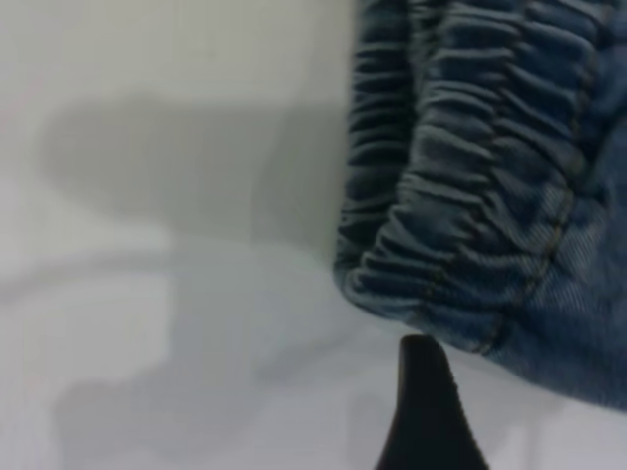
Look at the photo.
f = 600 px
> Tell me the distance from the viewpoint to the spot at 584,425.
Roughly 17.6 cm from the viewpoint.
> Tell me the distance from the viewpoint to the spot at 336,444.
Roughly 16.0 cm from the viewpoint.
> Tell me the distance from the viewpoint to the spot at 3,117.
Roughly 15.3 cm from the viewpoint.
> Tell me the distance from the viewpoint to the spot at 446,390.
Roughly 10.2 cm from the viewpoint.
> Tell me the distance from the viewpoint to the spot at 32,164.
Roughly 15.4 cm from the viewpoint.
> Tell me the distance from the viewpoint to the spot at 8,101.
Roughly 15.4 cm from the viewpoint.
